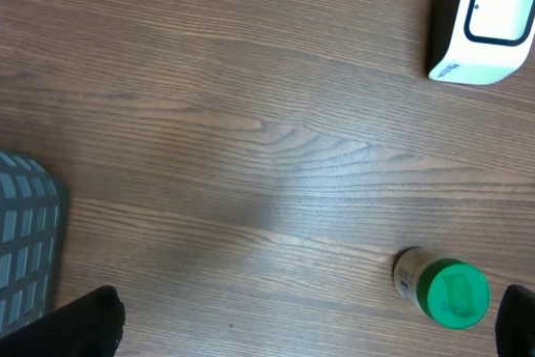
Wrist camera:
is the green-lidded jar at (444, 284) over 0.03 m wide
yes
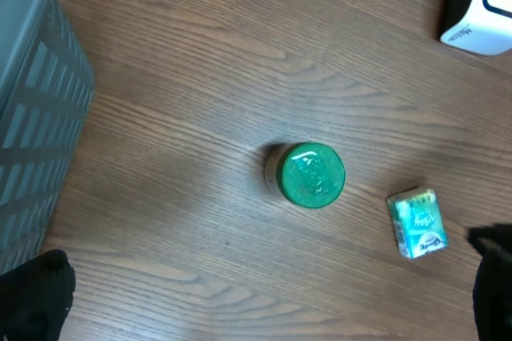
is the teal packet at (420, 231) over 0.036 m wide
yes
